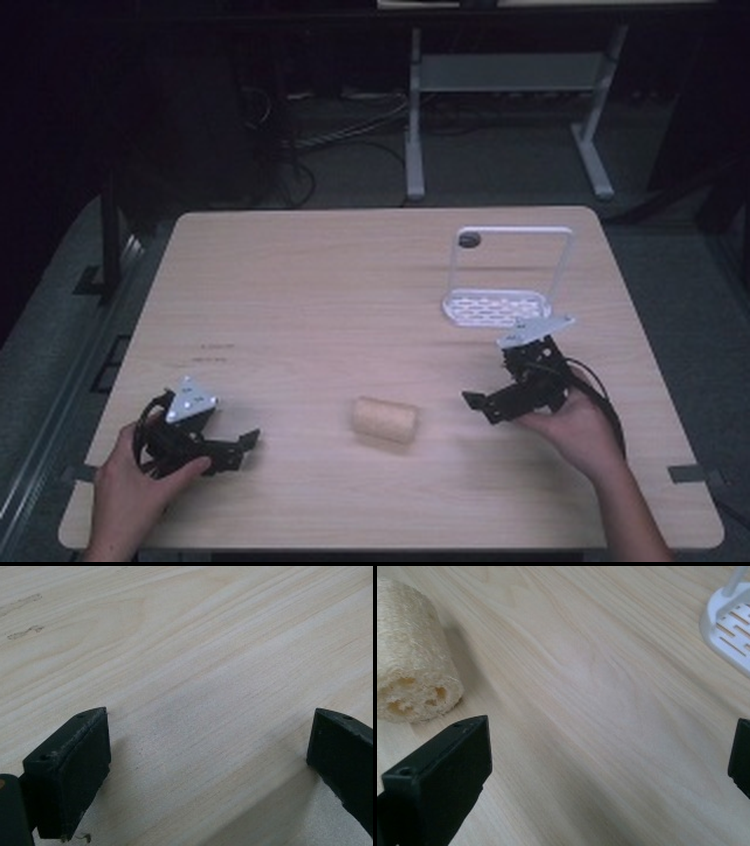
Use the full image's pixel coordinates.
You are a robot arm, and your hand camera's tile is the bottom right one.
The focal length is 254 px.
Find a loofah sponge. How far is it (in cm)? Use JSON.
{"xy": [399, 650], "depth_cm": 12.5}
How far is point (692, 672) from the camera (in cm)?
17.3
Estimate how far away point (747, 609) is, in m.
0.194
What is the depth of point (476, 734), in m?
0.077
